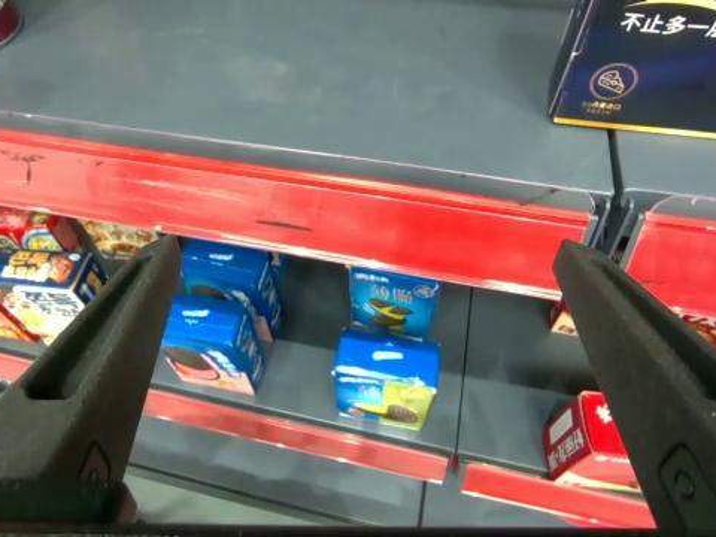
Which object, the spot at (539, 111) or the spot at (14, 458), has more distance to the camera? the spot at (539, 111)
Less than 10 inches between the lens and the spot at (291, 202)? yes
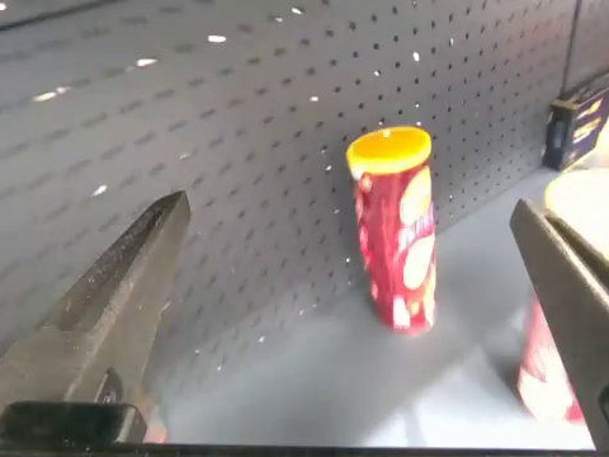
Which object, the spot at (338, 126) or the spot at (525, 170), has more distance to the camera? the spot at (525, 170)
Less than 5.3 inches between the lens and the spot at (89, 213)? no
